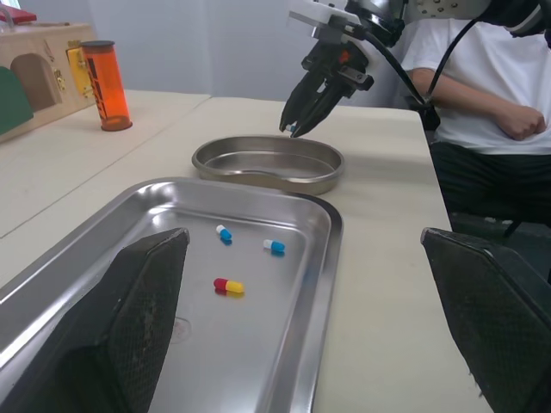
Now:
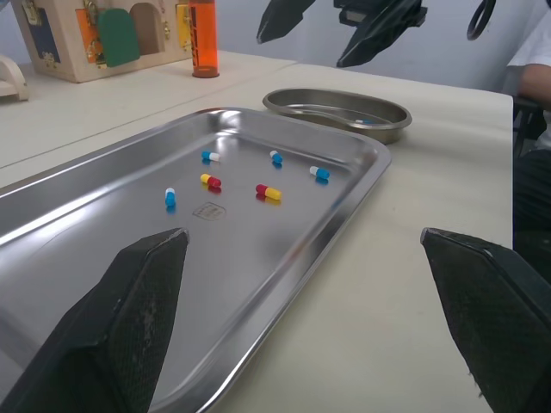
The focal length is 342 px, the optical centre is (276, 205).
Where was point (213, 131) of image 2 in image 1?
[147, 209]
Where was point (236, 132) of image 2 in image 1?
[172, 205]
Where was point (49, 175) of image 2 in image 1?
out of view
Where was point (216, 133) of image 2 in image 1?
[151, 211]
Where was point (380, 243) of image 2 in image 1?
[357, 325]
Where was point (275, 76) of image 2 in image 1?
[193, 117]
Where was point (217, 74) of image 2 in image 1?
[130, 124]
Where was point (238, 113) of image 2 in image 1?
[171, 183]
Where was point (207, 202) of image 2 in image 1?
hidden
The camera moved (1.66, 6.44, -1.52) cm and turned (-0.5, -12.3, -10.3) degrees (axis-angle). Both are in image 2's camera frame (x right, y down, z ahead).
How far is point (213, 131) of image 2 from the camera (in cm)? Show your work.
In image 1: (147, 209)
Lens distortion: small
With the camera's turn undone = (147, 209) rotated by (0.5, 12.3, 10.3) degrees = (227, 190)
Parallax in y = 190 − 131 = 59 px
Pixels from centre = 190 − 205 = -15 px
Depth = (focal length × move down − pixels from centre × move ahead) / parallax = (342 × 6.44 − (-15) × (-1.52)) / 59 = (2202.48 − 22.8) / 59 = 2179.68 / 59 = 36.9 cm
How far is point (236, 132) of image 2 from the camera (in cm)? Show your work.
In image 1: (172, 205)
Lens distortion: small
With the camera's turn undone = (172, 205) rotated by (0.5, 12.3, 10.3) degrees = (250, 191)
Parallax in y = 191 − 132 = 59 px
Pixels from centre = 191 − 205 = -14 px
Depth = (focal length × move down − pixels from centre × move ahead) / parallax = (342 × 6.44 − (-14) × (-1.52)) / 59 = (2202.48 − 21.28) / 59 = 2181.2 / 59 = 37.0 cm
